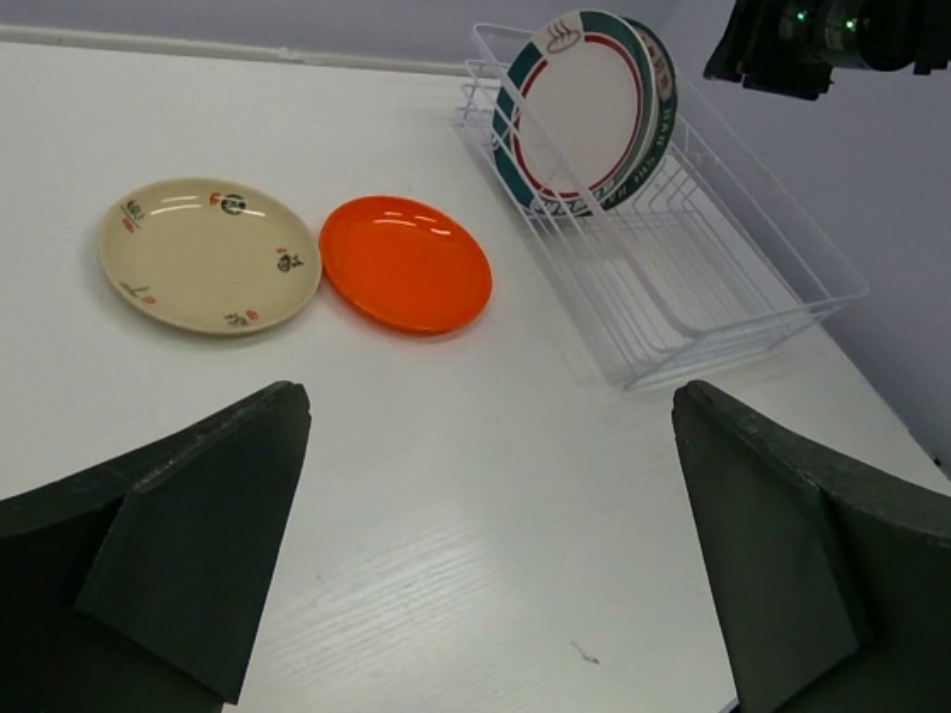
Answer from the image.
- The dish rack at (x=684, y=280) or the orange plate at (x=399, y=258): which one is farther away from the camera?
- the dish rack
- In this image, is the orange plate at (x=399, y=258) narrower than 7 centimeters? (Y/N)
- N
